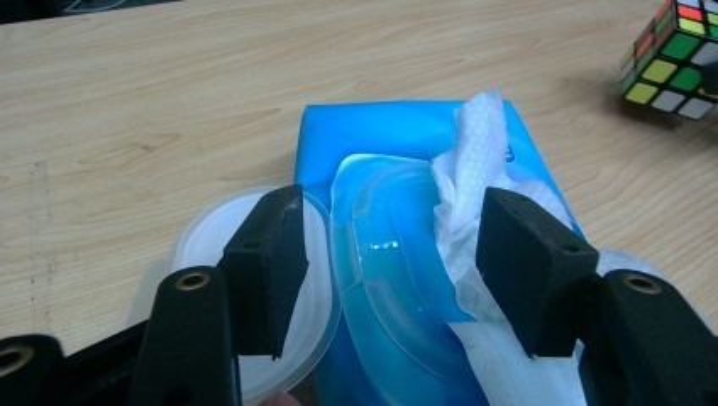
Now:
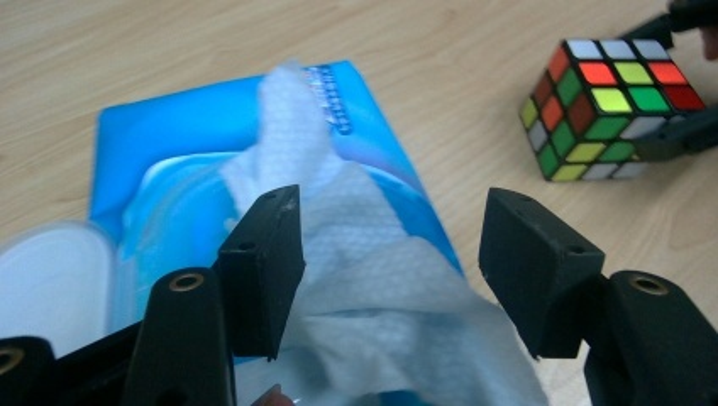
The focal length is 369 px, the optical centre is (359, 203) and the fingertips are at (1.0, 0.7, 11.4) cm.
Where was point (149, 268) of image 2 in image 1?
[366, 233]
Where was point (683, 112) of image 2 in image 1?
out of view
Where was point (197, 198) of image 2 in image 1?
[392, 188]
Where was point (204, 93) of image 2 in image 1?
[389, 107]
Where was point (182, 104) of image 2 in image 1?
[371, 112]
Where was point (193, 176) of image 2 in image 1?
[385, 171]
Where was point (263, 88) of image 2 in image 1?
[467, 108]
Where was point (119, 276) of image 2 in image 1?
[334, 235]
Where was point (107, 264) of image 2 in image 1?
[322, 225]
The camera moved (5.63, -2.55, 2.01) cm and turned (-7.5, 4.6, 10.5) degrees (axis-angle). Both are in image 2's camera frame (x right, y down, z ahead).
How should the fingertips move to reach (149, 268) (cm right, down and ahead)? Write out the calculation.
Same point in image 1: (366, 233)
Lens distortion: small
Corrected for the turn = (366, 233) rotated by (7.5, -4.6, -10.5) degrees = (337, 186)
Parallax in x = 337 - 149 = 188 px
Pixels from centre = 337 - 359 = -22 px
Depth = (focal length * move right - pixels from centre * move ahead) / parallax = (369 * 5.63 - (-22) * 2.01) / 188 = (2077.47 - (-44.22)) / 188 = 2121.69 / 188 = 11.3 cm
Right of the camera = (x - centre x) * depth / focal length = (149 - 359) * 11.3 / 369 = -6.4 cm
Down from the camera = (y - centre y) * depth / focal length = (268 - 203) * 11.3 / 369 = 2.0 cm
From the fingertips = (right, down, depth) - fingertips = (-6.4, 2.0, 11.3) - (1.0, 0.7, 11.4) = (-7.4, 1.3, -0.1) cm
Would the fingertips close on that exact spot? no
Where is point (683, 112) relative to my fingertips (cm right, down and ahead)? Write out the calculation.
Same point in image 1: out of view, so can't triangulate
Estimated depth ≈ 17.1 cm
Right of the camera ≈ 15.2 cm
Down from the camera ≈ -4.3 cm
From the fingertips = (right, down, depth) - fingertips = (15.2, -4.3, 17.1) - (1.0, 0.7, 11.4) = (14.2, -5.0, 5.7) cm
Would the fingertips close on that exact spot? no
